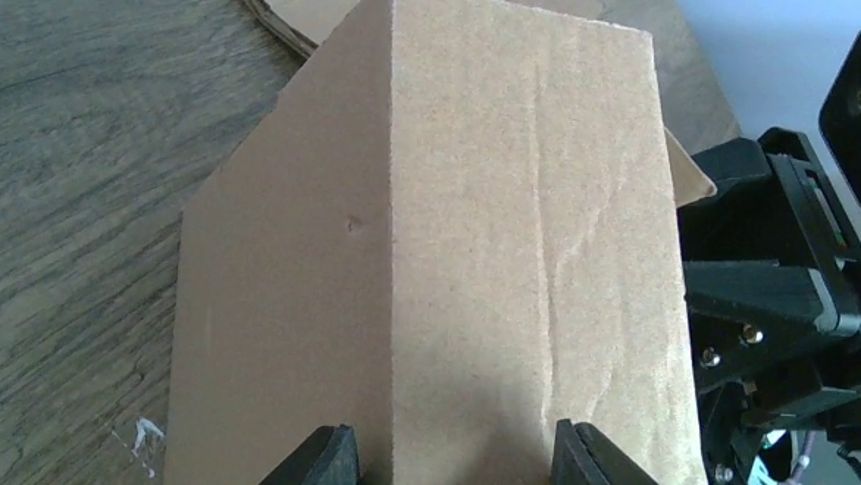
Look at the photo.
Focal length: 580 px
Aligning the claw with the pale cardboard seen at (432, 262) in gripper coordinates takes 0.4 cm to the left and 3.0 cm up.
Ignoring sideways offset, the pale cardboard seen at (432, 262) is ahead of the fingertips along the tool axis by 1.3 cm.
